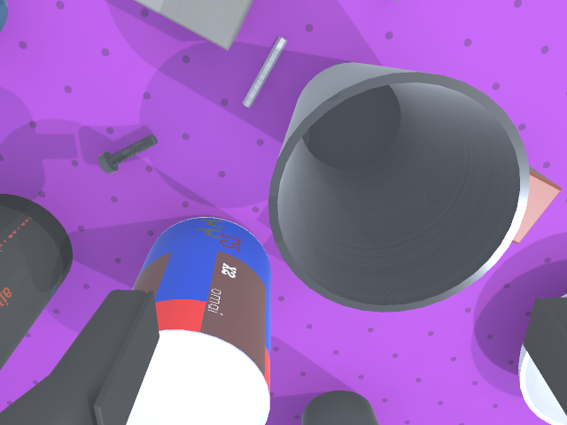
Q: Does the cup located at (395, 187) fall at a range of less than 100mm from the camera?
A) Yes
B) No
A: B
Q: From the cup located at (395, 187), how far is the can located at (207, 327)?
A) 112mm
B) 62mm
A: A
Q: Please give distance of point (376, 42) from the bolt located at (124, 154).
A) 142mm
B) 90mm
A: A
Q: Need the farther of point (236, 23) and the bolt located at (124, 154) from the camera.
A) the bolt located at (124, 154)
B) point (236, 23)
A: A
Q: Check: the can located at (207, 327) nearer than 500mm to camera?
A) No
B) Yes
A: B
